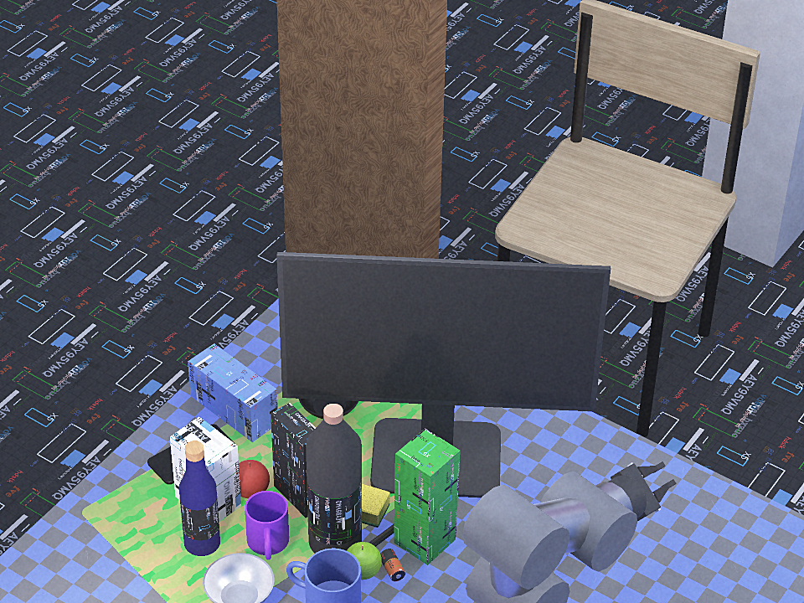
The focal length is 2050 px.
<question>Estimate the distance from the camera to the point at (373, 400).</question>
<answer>Maybe 343 cm.</answer>
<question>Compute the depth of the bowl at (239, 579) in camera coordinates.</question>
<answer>I'd estimate 333 cm.</answer>
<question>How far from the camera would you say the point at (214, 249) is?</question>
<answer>The point at (214, 249) sits about 522 cm away.</answer>
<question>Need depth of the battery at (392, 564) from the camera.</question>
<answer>The depth is 333 cm.</answer>
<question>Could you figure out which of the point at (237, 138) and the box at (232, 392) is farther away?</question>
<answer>The point at (237, 138) is more distant.</answer>
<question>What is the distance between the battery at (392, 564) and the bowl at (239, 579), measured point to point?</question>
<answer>Just about 25 cm.</answer>
